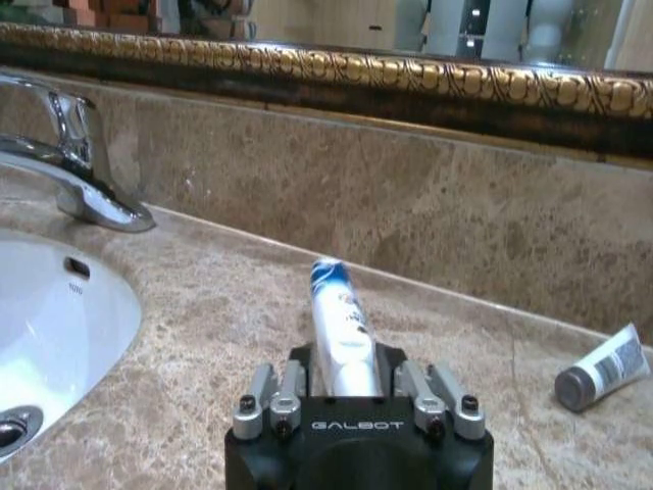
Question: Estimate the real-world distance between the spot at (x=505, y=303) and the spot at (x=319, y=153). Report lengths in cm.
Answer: Around 23.8 cm.

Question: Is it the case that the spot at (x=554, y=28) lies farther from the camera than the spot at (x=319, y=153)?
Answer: Yep.

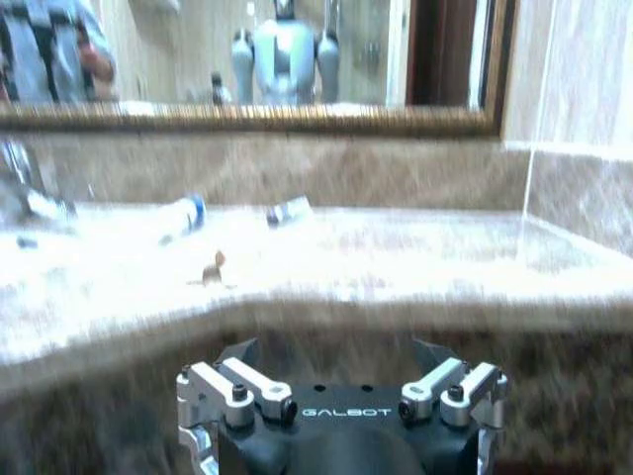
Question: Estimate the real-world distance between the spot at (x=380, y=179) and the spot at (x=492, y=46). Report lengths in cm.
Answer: Around 32.1 cm.

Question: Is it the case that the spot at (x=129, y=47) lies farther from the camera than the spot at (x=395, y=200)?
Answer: Nope.

